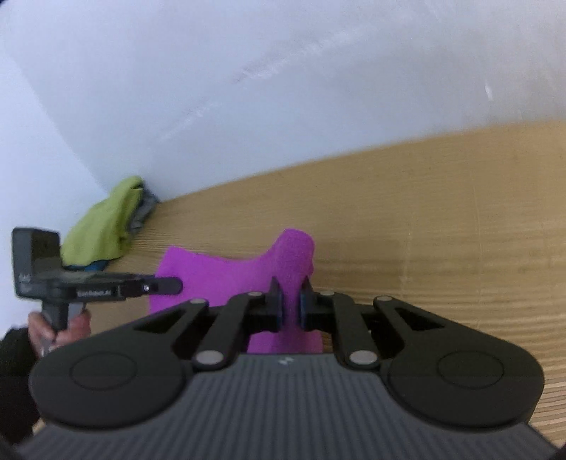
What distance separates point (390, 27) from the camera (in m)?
0.17

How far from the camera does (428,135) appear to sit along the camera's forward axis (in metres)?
0.25

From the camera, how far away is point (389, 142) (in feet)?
0.92

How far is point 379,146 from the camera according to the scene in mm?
290

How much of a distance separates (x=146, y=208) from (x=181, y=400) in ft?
2.26

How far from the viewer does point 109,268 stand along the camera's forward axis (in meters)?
0.59

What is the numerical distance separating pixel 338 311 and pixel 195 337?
4.9 cm

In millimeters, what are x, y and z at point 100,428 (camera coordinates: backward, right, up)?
(-32, -35, -38)

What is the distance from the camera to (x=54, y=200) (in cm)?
76.1

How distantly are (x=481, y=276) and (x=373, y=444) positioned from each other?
141mm

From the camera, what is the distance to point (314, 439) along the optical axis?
0.124 feet

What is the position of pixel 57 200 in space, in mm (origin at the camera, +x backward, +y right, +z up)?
(-771, -873, 138)

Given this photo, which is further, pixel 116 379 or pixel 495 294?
pixel 495 294

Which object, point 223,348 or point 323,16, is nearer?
point 223,348

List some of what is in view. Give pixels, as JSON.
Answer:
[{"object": "raised purple cloth", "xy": [290, 255]}]

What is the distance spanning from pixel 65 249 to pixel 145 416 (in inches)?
34.35

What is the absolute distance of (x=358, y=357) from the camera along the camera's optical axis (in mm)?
60

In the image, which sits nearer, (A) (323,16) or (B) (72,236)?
(A) (323,16)
